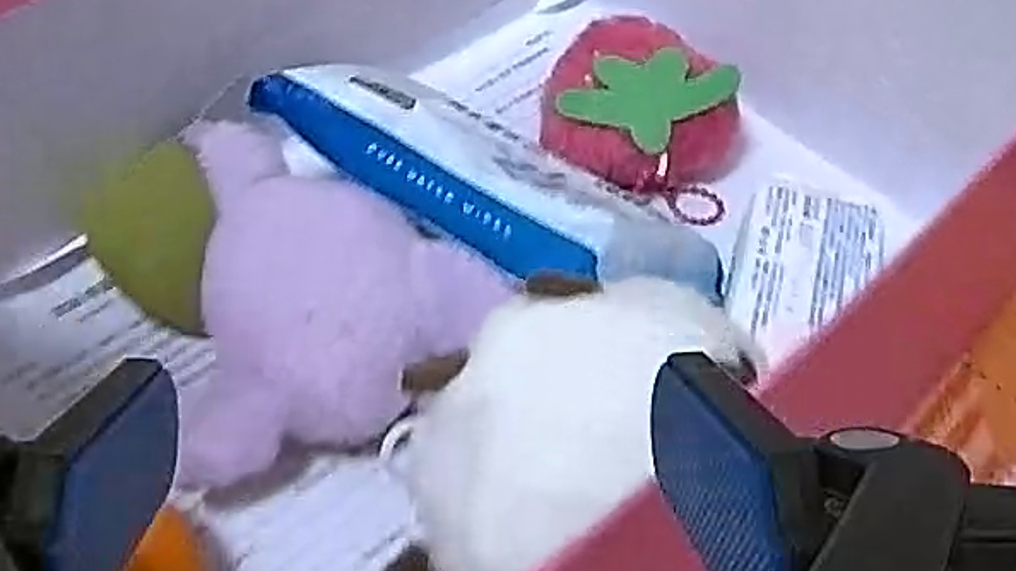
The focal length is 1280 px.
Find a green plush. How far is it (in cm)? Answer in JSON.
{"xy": [147, 221], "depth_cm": 34.2}
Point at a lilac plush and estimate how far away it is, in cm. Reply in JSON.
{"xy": [318, 289], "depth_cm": 31.9}
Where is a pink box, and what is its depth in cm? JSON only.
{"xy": [898, 28], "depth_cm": 36.3}
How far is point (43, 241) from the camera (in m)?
0.361
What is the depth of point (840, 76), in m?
0.390
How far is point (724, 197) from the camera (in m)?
0.397
